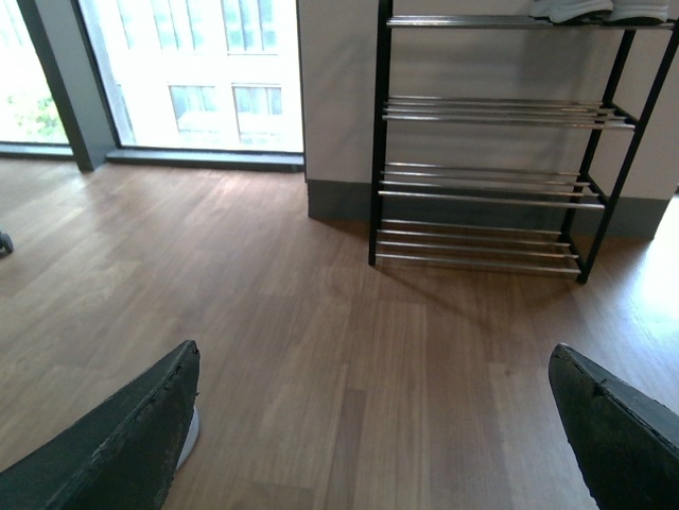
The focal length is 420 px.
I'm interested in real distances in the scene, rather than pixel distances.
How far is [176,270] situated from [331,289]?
38.6cm

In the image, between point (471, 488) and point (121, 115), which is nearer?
point (471, 488)

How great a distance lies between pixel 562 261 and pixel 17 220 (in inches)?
60.41

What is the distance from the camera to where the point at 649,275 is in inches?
39.82

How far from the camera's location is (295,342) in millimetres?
813

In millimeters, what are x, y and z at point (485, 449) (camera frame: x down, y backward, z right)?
(283, -625, 217)

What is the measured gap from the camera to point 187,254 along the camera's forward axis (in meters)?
1.086

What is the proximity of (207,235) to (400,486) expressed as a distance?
83.6 cm

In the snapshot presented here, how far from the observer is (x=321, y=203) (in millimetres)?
1246

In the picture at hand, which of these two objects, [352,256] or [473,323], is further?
[352,256]

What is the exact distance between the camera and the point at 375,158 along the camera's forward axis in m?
0.907

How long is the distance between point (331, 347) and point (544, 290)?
20.19 inches

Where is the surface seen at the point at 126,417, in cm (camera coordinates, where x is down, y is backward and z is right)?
(2.6, -7.1, -3.6)

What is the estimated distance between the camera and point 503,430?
650mm

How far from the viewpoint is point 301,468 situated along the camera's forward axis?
1.993 ft

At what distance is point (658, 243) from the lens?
1.155 meters

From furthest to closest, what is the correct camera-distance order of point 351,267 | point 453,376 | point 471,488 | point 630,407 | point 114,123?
point 114,123 > point 351,267 > point 453,376 > point 471,488 > point 630,407
